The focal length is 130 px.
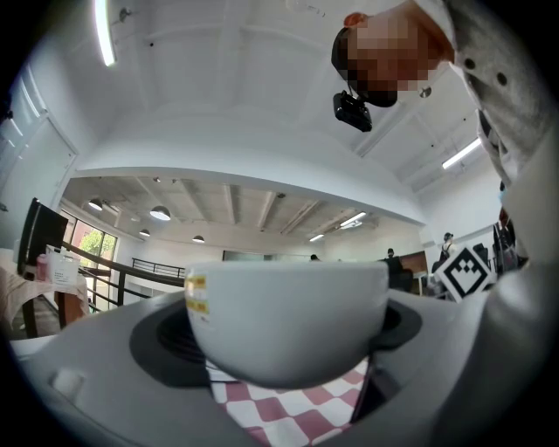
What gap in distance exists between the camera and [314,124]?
2.199m

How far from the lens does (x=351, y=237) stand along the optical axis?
20.179 ft

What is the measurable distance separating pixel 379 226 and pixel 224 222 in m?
7.511

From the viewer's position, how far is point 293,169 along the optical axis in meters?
1.804

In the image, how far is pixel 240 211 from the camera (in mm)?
5816

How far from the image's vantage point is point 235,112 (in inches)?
75.21

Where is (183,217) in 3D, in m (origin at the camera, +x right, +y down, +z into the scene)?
(-4.804, -0.295, 5.652)

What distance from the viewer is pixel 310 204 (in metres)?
4.782

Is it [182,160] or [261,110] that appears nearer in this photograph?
[182,160]

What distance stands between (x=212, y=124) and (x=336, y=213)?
17.193 ft

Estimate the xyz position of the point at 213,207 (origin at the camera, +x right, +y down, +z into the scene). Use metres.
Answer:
(-2.961, -0.720, 5.376)

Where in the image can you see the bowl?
(287, 319)

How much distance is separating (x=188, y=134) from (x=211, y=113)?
692mm

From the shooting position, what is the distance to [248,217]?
6368 millimetres

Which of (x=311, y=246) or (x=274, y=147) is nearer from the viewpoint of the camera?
(x=274, y=147)

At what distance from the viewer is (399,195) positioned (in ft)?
8.826

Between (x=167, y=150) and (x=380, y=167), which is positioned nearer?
(x=167, y=150)

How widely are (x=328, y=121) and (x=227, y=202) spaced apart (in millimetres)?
4286
